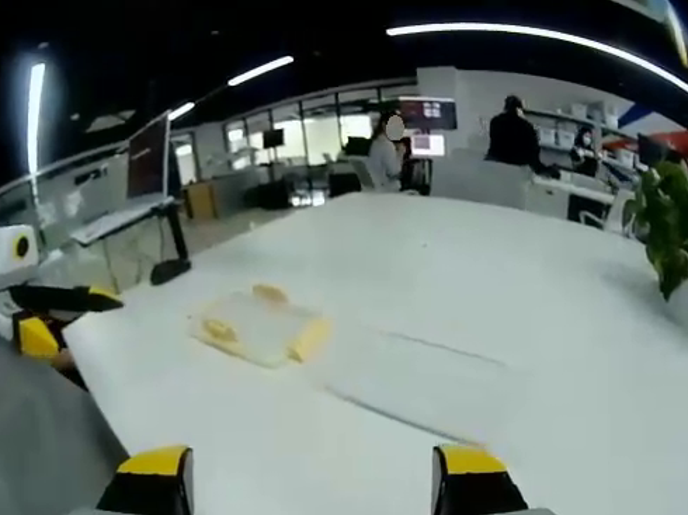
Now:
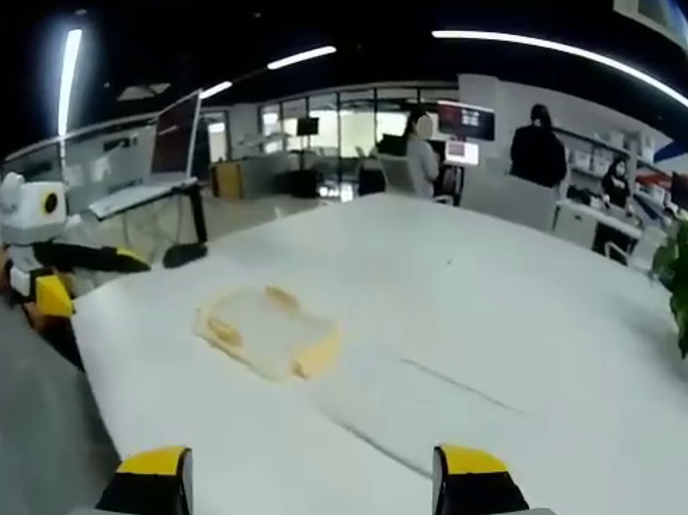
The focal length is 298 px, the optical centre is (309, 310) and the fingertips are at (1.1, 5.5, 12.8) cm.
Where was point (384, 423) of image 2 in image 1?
[380, 391]
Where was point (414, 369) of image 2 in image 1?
[404, 341]
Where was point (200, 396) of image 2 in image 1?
[202, 391]
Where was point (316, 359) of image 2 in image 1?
[309, 344]
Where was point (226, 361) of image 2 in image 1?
[223, 357]
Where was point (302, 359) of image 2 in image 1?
[296, 346]
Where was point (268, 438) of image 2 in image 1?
[272, 419]
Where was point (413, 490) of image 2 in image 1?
[415, 445]
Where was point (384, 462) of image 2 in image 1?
[385, 424]
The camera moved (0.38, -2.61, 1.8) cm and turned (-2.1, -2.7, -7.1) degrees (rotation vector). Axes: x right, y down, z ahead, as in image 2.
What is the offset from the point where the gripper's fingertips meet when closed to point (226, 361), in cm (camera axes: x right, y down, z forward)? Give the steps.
In image 1: (223, 357)
Lens distortion: small
Without the rotation = (223, 357) rotated by (2.1, 2.7, 7.1) degrees = (234, 335)
Shift in y = 335 - 361 = -26 px
Pixels from centre = 335 - 310 = 25 px
Depth = (focal length × move down - pixels from centre × move ahead) / shift = (298 × (-2.61) - 25 × 1.8) / (-26) = (-777.78 - 45) / (-26) = -822.78 / (-26) = 31.6 cm
Right of the camera ≈ -9.1 cm
Down from the camera ≈ 5.7 cm
From the fingertips = (right, down, depth) - fingertips = (-9.1, 5.7, 31.6) - (1.1, 5.5, 12.8) = (-10.2, 0.2, 18.8) cm
Would closing now pinch that exact spot? no
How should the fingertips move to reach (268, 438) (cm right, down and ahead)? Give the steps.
In image 1: (272, 419)
Lens distortion: too large to triangulate
Depth ≈ 23.5 cm
Right of the camera ≈ -3.4 cm
Down from the camera ≈ 10.9 cm
From the fingertips = (right, down, depth) - fingertips = (-3.4, 10.9, 23.5) - (1.1, 5.5, 12.8) = (-4.5, 5.4, 10.7) cm
Would closing now pinch that exact spot? no
